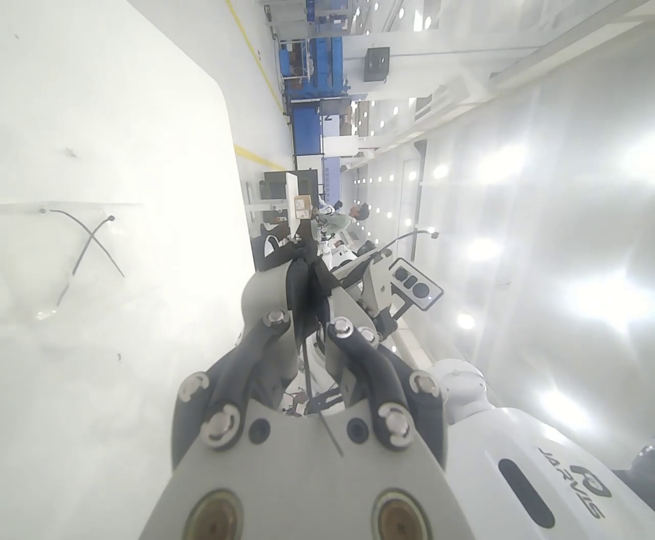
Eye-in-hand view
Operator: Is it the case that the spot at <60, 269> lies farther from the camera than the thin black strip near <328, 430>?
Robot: Yep.
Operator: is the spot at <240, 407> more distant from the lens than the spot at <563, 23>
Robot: Nope.
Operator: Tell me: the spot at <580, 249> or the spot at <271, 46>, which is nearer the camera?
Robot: spot at <580, 249>
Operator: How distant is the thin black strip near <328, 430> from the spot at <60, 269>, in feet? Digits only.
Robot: 0.9
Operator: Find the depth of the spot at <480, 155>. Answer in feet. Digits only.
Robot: 13.2
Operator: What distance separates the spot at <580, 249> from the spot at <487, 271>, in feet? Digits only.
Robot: 4.1
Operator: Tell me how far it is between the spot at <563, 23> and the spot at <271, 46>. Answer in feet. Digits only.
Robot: 14.3
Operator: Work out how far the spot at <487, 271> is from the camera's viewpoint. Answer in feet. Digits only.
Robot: 13.0
